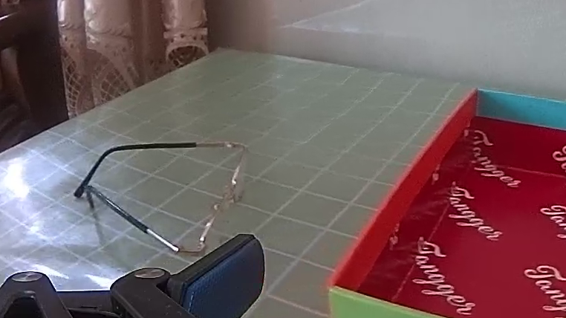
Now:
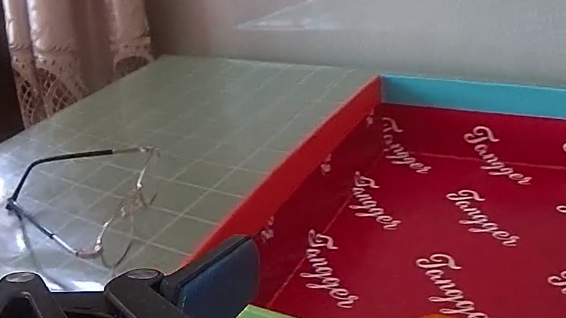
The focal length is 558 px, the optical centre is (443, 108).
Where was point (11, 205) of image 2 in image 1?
[82, 192]
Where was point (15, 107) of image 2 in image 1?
[60, 87]
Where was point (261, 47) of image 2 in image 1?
[323, 48]
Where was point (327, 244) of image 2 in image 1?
[434, 252]
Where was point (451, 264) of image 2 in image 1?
[558, 276]
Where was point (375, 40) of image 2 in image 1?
[442, 51]
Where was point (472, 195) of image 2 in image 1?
[564, 210]
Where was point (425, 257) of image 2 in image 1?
[532, 268]
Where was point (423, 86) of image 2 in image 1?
[518, 103]
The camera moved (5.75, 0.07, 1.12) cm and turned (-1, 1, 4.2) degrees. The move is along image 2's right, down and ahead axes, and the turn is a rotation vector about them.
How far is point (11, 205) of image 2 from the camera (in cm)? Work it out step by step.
In image 1: (82, 192)
Lens distortion: too large to triangulate
Depth by eye ~ 29.5 cm
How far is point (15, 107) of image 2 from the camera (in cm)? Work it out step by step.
In image 1: (60, 87)
Lens distortion: too large to triangulate
Depth by eye ~ 62.2 cm
